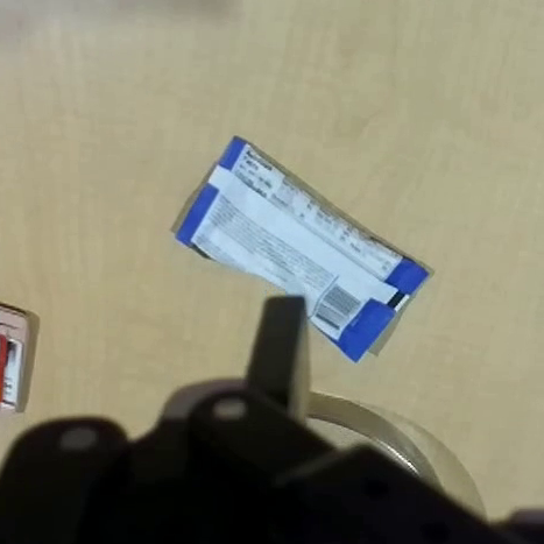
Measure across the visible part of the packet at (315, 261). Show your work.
Actual size ≈ 14.0 cm
Opposite edges: (201, 183), (397, 318)
Apparent size = √((397 − 201)² + (318 − 183)²) = 238 px
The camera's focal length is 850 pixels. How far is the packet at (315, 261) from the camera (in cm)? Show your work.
Distance = focal length × actual size / apparent size = 850 × 14.0 / 238 = 50.0 cm
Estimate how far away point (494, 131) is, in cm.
47.9
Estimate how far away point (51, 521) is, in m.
0.092
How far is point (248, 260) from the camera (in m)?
0.495
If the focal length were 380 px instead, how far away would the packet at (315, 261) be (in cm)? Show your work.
Distance = focal length × actual size / apparent size = 380 × 14.0 / 238 = 22.4 cm
